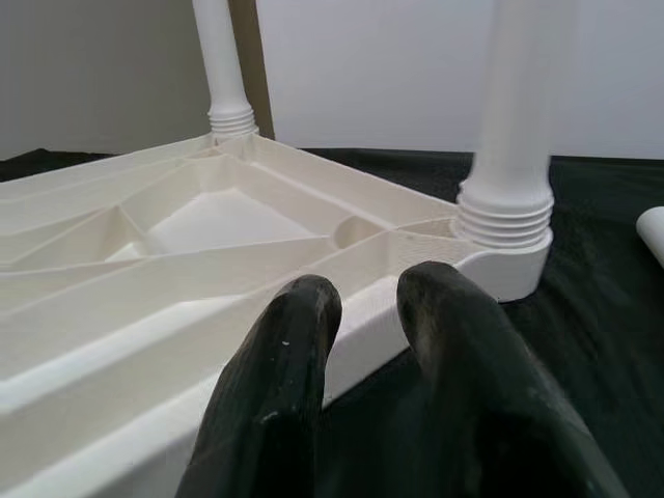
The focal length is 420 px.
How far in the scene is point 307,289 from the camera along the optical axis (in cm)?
8.7

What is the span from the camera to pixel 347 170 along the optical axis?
0.948 ft

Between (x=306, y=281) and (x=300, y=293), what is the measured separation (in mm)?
10

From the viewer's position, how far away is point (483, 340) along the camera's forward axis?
0.064 meters

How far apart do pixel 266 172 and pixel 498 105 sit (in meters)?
0.205

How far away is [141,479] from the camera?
12.4 cm

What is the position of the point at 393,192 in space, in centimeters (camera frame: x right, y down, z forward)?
(3.9, -3.2, 26.0)

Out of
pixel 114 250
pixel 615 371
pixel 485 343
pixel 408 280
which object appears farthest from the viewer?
pixel 114 250

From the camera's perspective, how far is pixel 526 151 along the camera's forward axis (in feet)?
0.621

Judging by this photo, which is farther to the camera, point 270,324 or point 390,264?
point 390,264

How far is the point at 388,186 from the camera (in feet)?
0.863

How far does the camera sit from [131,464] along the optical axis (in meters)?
0.122

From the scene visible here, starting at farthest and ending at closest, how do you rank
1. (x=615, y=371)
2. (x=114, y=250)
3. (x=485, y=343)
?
(x=114, y=250) > (x=615, y=371) > (x=485, y=343)

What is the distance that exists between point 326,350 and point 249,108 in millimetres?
340

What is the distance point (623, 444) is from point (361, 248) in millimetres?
134

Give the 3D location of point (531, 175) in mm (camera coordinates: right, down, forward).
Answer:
(93, -32, 195)

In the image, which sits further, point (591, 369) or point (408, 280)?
point (591, 369)

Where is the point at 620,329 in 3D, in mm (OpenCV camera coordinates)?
(146, 43, 210)

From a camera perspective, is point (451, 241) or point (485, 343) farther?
point (451, 241)

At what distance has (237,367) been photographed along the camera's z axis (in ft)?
0.216

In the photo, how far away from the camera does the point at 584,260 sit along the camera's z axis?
0.263 meters

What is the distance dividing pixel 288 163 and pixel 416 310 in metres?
0.273

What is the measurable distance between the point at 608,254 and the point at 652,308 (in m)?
0.053
